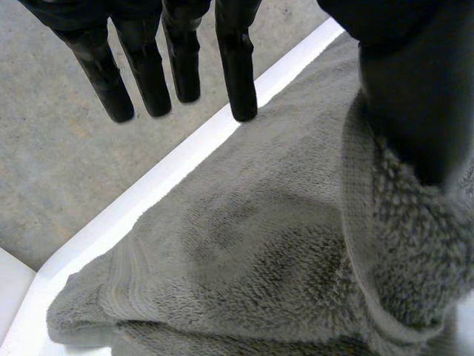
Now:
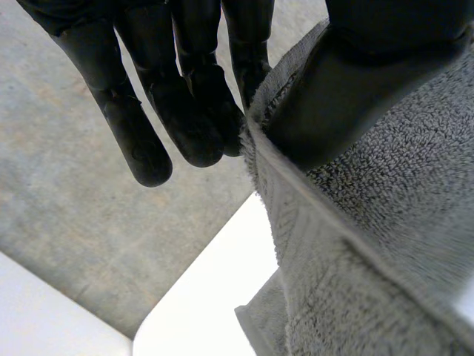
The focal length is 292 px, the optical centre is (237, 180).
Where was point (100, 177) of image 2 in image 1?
[8, 93]
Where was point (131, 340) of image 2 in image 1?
[35, 271]
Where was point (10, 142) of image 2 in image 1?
out of view
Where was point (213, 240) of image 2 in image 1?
[138, 181]
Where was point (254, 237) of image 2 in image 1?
[173, 180]
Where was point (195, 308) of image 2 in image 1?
[99, 244]
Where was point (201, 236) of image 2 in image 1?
[126, 175]
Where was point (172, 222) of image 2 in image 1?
[94, 156]
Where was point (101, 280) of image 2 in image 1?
[6, 207]
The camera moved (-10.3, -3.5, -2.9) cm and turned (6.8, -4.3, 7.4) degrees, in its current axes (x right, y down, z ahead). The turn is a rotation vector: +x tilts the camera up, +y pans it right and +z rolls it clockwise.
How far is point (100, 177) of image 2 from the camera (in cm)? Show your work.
In image 1: (8, 93)
Lens distortion: small
With the camera's turn undone = (8, 93) rotated by (-6.8, 4.3, -7.4) degrees = (39, 159)
Parallax in x = 39 - 100 = -61 px
Pixels from centre = 39 - 237 = -198 px
Depth = (focal length × move right - pixels from centre × move ahead) / parallax = (292 × (-10.3) - (-198) × (-2.9)) / (-61) = (-3007.6 - 574.2) / (-61) = -3581.8 / (-61) = 58.7 cm
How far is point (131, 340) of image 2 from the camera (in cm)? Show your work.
In image 1: (35, 271)
Lens distortion: small
With the camera's turn undone = (35, 271) rotated by (-6.8, 4.3, -7.4) degrees = (72, 330)
Parallax in x = 72 - 131 = -59 px
Pixels from centre = 72 - 237 = -165 px
Depth = (focal length × move right - pixels from centre × move ahead) / parallax = (292 × (-10.3) - (-165) × (-2.9)) / (-59) = (-3007.6 - 478.5) / (-59) = -3486.1 / (-59) = 59.1 cm
